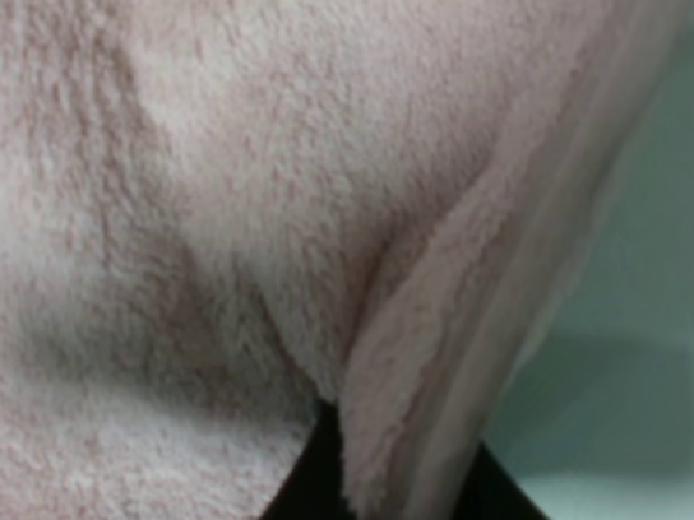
The camera sees the spot at pixel <274, 247> at a depth of 105 mm.
In this image, the depth of the spot at pixel <179, 347> is roughly 110 mm.
The distance between the camera and the spot at pixel <128, 493> comes out to 116 mm.
